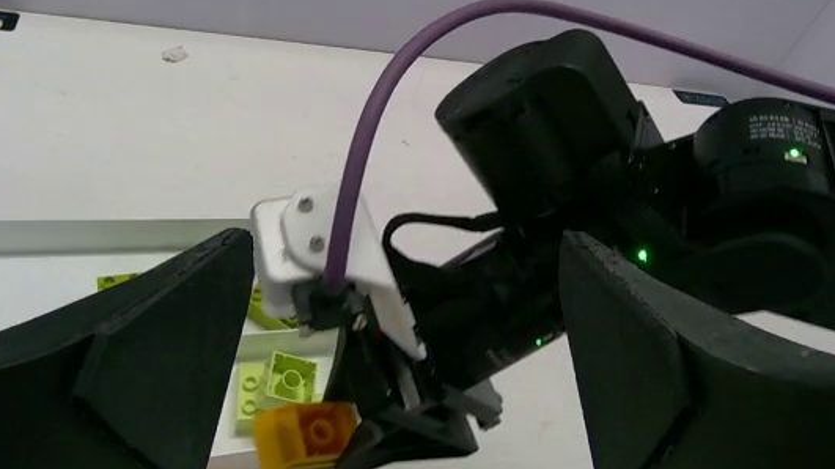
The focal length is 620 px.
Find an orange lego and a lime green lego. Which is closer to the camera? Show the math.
Orange lego: pixel (299, 436), depth ≈ 31.7 cm
Lime green lego: pixel (291, 373), depth ≈ 40.5 cm
Comparison: 31.7 < 40.5
Closer: orange lego
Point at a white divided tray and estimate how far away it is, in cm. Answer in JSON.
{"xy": [2, 271], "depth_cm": 43.9}
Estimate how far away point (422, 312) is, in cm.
27.9
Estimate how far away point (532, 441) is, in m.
0.465
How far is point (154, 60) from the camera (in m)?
0.647
